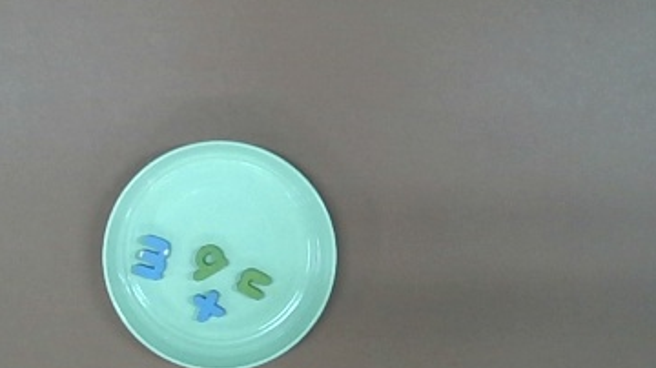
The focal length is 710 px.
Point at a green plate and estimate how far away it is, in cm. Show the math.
Pixel: (219, 235)
Edges: (102, 256), (336, 256)
Size in the image = 336 - 102 = 234 px
Real size ≈ 20.1 cm
Depth = focal length * real size / size in the image = 710 * 20.1 / 234 = 61.0 cm
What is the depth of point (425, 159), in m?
0.627
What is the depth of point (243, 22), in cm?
61.9
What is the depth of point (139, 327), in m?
0.617
